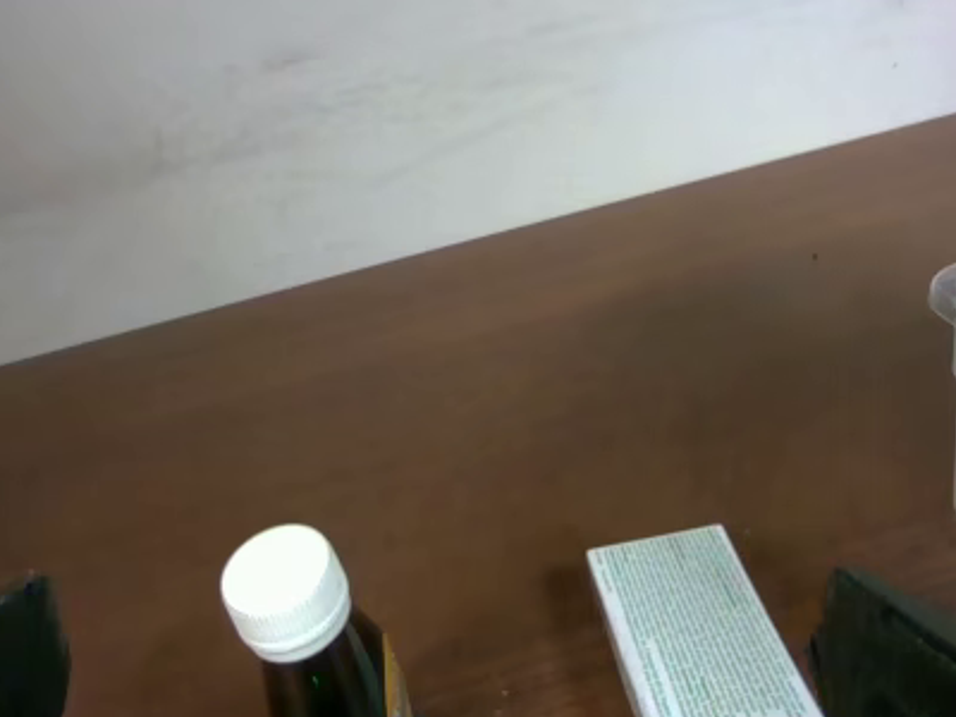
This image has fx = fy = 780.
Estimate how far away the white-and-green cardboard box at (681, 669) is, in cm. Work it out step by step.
True span ≈ 5.1 cm
Edges: (627, 688), (776, 636)
Apparent span = √((776 - 627)² + (688 - 636)²) = 158 px
Depth = focal length × true span / apparent span = 780 × 5.1 / 158 = 25.2 cm
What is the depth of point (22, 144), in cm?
57.7
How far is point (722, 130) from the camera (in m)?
0.624
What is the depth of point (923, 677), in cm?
7.4
